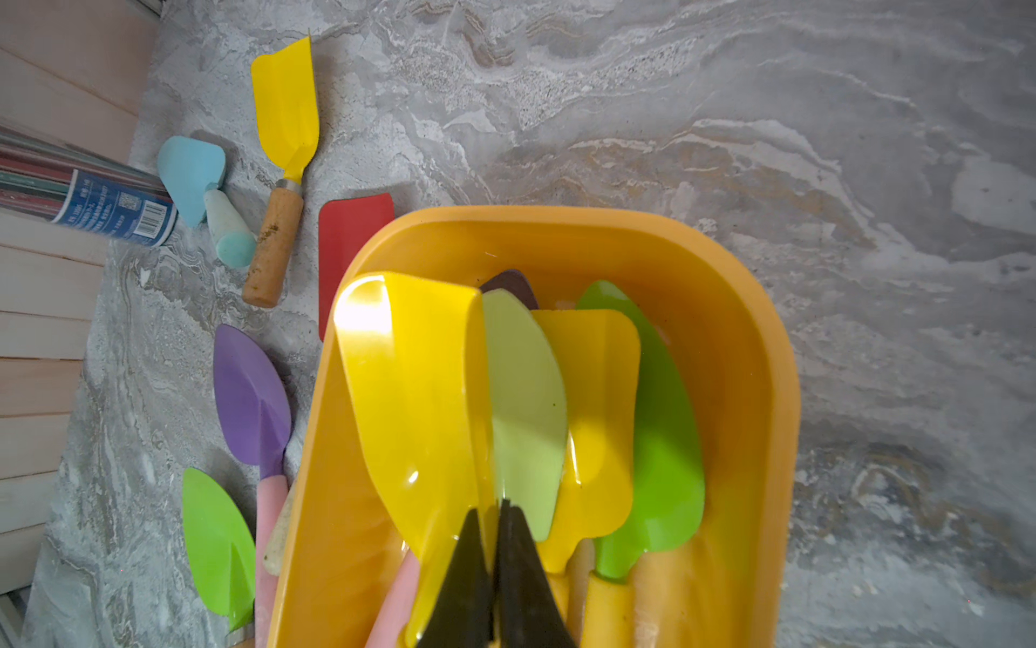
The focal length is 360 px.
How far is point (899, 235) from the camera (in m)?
0.133
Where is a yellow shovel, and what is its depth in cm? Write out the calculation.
Pixel: (282, 73)
Edge pixels: (276, 304), (287, 46)
Apparent span = √((287 - 276)² + (304 - 46)²) = 258 px
Actual span ≈ 18.0 cm
Depth = focal length × actual span / apparent span = 360 × 18.0 / 258 = 25.1 cm
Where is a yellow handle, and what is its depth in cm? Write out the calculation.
Pixel: (609, 597)
Edge pixels: (585, 610), (633, 610)
Apparent span = 633 - 585 = 48 px
Actual span ≈ 1.8 cm
Depth = focal length × actual span / apparent span = 360 × 1.8 / 48 = 13.5 cm
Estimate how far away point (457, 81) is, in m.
0.228
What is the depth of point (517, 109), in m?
0.208
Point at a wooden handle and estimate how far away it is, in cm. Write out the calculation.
Pixel: (264, 282)
Edge pixels: (257, 306), (291, 190)
Apparent span = √((291 - 257)² + (306 - 190)²) = 121 px
Actual span ≈ 8.2 cm
Depth = focal length × actual span / apparent span = 360 × 8.2 / 121 = 24.4 cm
